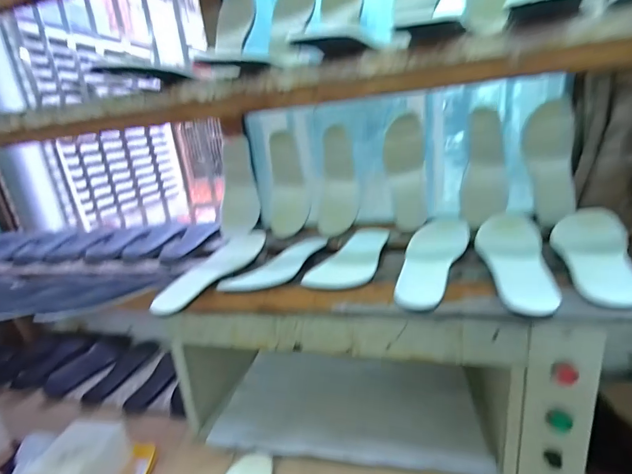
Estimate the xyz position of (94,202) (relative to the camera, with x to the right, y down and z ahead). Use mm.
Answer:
(-887, -137, 1436)

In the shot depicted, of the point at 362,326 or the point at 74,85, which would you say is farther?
the point at 74,85

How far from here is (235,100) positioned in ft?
1.54

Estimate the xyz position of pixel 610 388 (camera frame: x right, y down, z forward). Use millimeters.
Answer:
(634, 326, 775)

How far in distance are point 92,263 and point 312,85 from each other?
640 mm

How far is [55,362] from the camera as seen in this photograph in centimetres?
94.4

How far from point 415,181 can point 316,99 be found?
0.33m

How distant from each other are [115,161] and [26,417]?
933 millimetres

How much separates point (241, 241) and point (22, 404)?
2.191ft

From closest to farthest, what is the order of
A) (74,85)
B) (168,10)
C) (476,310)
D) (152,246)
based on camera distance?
1. (476,310)
2. (152,246)
3. (168,10)
4. (74,85)

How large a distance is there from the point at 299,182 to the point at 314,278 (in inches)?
12.45

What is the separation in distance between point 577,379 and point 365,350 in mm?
281

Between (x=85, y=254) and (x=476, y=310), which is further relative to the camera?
(x=85, y=254)

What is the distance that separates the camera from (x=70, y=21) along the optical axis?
4.033 feet

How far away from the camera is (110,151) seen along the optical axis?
53.92 inches

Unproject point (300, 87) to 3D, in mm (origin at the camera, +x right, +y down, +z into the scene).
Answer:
(-19, -186, 449)

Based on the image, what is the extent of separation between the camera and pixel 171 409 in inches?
31.03

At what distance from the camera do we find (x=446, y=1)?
612 mm

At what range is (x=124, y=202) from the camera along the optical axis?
58.12 inches

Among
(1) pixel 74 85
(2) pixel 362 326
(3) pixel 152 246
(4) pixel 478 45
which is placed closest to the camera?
(4) pixel 478 45

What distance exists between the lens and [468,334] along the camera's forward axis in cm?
50.4

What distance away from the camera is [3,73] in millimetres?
1480

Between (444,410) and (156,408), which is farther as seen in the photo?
(156,408)
